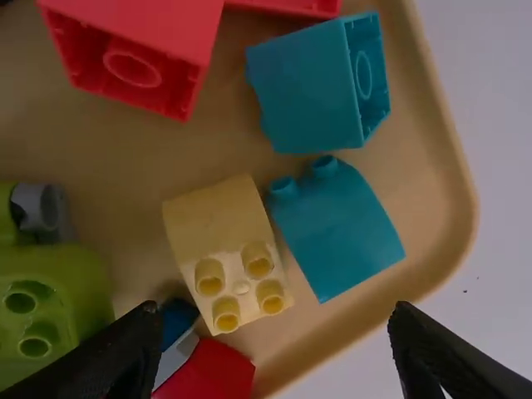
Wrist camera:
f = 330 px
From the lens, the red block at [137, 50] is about 7.0cm away.
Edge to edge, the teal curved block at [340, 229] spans 3.3cm.
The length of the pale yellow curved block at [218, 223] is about 5.0cm.
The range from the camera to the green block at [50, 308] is 8.5cm.
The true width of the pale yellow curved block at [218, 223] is 3.1cm.
